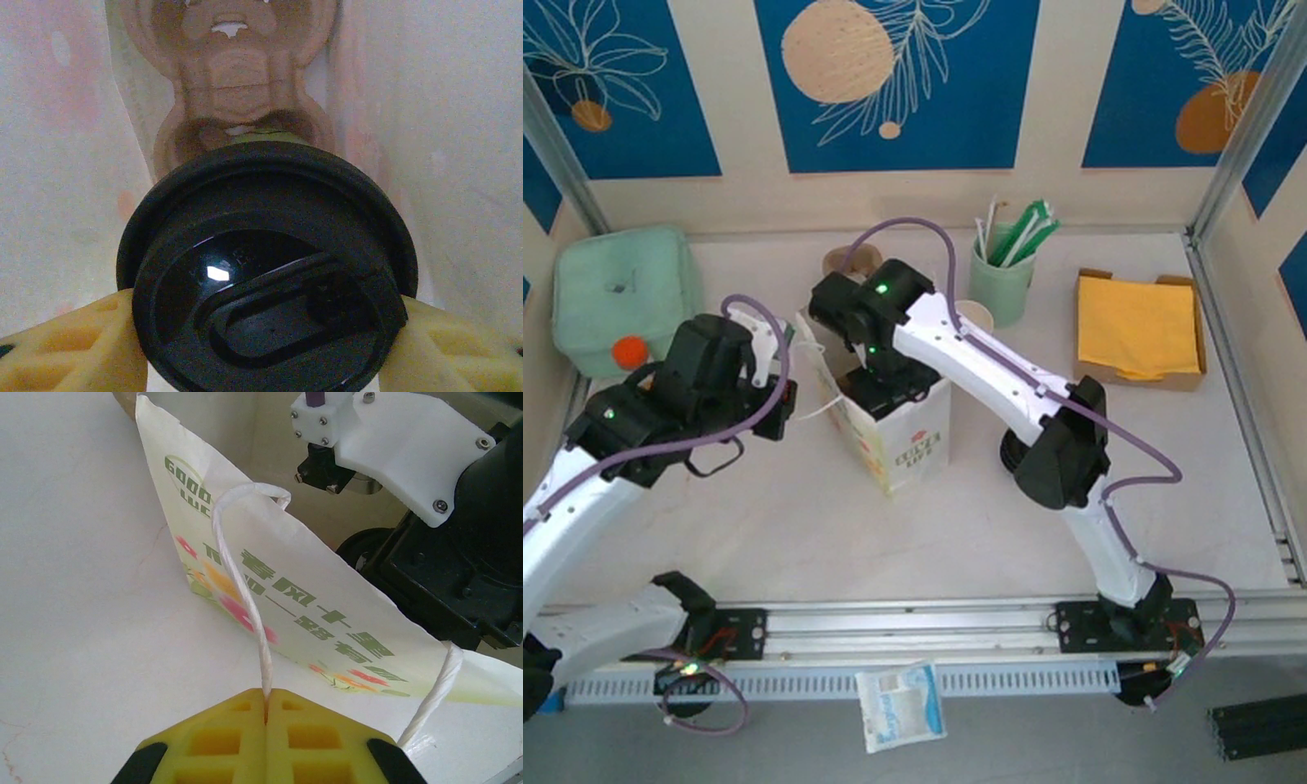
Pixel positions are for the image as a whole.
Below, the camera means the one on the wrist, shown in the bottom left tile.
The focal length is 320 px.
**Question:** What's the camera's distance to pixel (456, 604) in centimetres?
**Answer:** approximately 12.9 cm

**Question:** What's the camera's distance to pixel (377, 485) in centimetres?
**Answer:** approximately 15.2 cm

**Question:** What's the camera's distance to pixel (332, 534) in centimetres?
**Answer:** approximately 37.7 cm

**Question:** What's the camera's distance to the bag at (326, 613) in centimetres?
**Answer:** approximately 16.2 cm

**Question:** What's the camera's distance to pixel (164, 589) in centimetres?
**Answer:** approximately 36.6 cm

